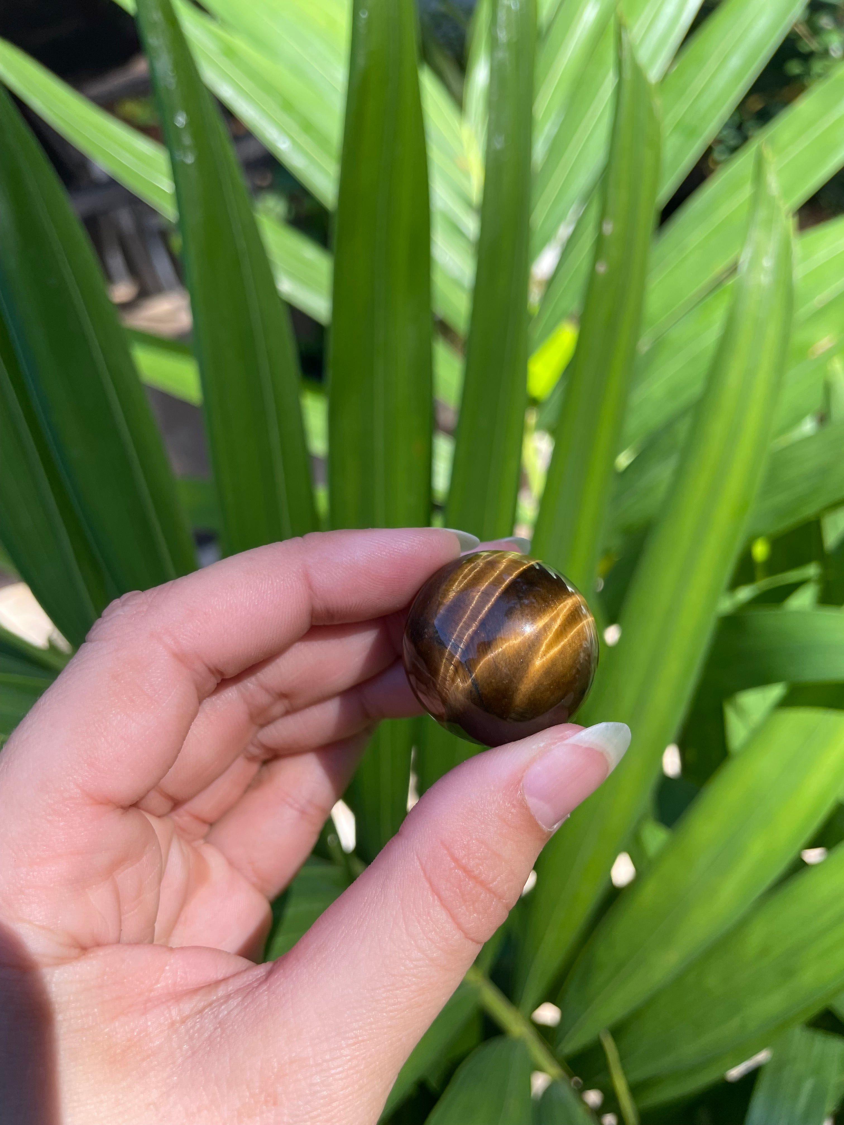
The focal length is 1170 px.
To fit around the tiger's eye sphere at [499, 646], the fingers should spread 3.0 cm.
The tiger's eye sphere at [499, 646] has a depth from the camera of 17.7 cm.
